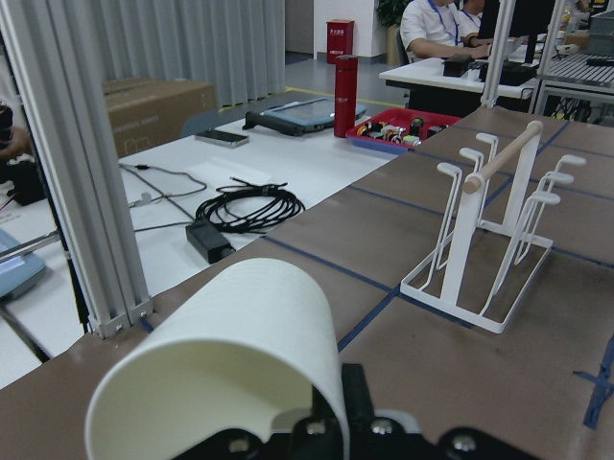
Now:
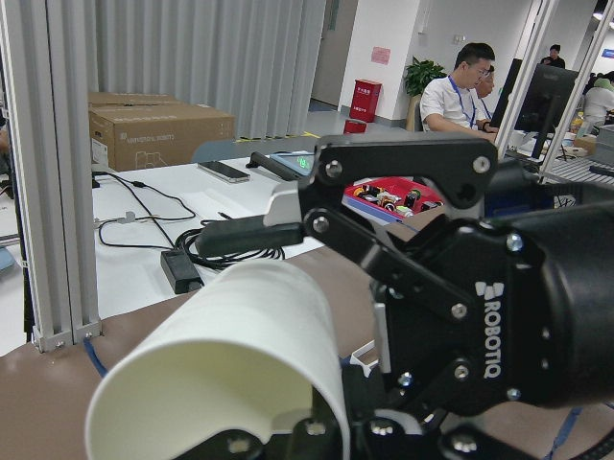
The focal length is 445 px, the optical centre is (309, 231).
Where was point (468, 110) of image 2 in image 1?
[451, 28]
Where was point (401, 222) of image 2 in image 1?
[414, 151]
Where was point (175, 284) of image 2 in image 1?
[207, 254]
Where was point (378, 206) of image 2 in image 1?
[384, 141]
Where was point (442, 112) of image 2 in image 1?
[425, 35]
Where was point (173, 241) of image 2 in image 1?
[192, 215]
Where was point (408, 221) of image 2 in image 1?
[421, 149]
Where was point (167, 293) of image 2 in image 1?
[201, 265]
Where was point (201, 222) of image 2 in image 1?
[217, 190]
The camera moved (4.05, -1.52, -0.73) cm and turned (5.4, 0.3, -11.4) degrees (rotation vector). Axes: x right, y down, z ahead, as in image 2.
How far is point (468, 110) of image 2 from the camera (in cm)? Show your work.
In image 1: (451, 28)
Lens distortion: small
With the camera's turn undone = (451, 28) rotated by (-5.4, -0.3, 11.4) degrees = (476, 107)
Disparity in x = 476 - 468 = 8 px, too small to triangulate
Depth: about 239.1 cm
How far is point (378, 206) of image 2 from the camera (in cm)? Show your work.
In image 1: (384, 141)
Lens distortion: small
With the camera's turn undone = (384, 141) rotated by (-5.4, -0.3, 11.4) degrees = (393, 200)
Disparity in x = 393 - 378 = 15 px
Pixels from centre = 393 - 309 = 84 px
Depth = (focal length * move right - pixels from centre * move ahead) / disparity = (445 * 4.05 - 84 * (-0.73)) / 15 = (1802.25 - (-61.32)) / 15 = 1863.57 / 15 = 124.2 cm
